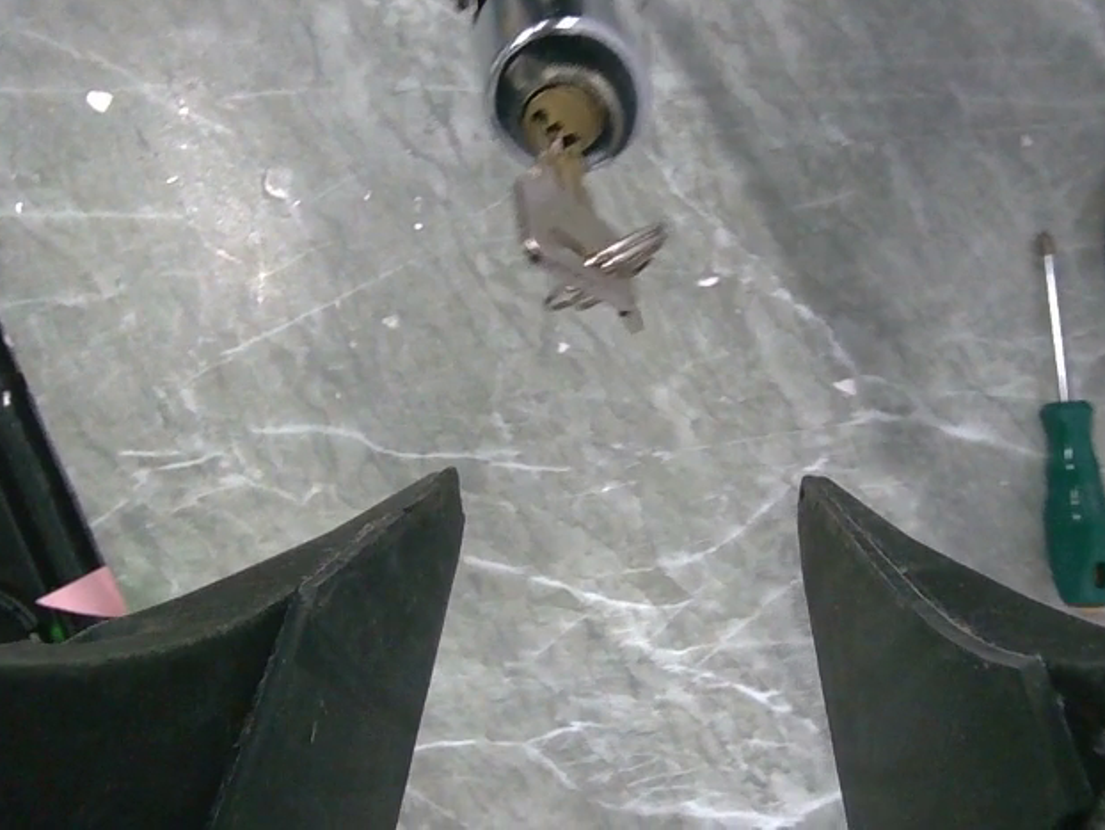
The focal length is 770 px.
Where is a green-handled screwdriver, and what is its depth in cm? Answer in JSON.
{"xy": [1077, 510], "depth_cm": 31.8}
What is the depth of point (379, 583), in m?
0.106
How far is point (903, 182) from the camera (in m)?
0.334
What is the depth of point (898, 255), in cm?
33.5
